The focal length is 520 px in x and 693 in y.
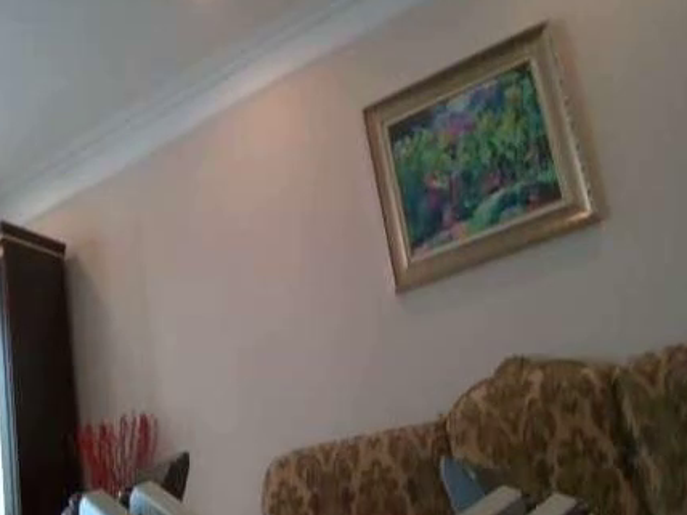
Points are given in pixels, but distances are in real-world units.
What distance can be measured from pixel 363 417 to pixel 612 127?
1.28 meters

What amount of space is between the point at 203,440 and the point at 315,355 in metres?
0.64

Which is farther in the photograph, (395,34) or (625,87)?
(395,34)

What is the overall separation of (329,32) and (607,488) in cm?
181.7

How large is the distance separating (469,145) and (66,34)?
180.9 centimetres

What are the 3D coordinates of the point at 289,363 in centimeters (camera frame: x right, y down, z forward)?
(-24.7, 36.1, 234.1)

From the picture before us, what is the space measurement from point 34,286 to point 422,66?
6.870ft

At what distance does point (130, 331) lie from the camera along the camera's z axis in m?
2.62

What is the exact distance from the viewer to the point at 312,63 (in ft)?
8.36

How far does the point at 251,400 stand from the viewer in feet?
7.75

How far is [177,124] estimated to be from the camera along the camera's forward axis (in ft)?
8.96

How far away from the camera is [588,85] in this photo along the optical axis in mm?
2165

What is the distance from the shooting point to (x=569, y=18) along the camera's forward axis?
2.23 metres

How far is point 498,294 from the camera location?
213.8 centimetres

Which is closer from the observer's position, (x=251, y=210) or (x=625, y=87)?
(x=625, y=87)

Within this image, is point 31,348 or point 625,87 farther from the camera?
point 31,348

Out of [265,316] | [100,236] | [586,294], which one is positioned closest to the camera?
[586,294]

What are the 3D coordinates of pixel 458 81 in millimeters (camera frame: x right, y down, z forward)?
(474, -554, 2299)

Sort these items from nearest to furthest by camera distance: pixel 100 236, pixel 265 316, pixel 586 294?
pixel 586 294 → pixel 265 316 → pixel 100 236

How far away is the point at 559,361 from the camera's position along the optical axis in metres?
1.88

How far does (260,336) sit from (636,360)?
146.6 cm

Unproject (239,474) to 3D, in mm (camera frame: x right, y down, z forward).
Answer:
(-475, 746, 2316)

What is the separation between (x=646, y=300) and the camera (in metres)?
1.98
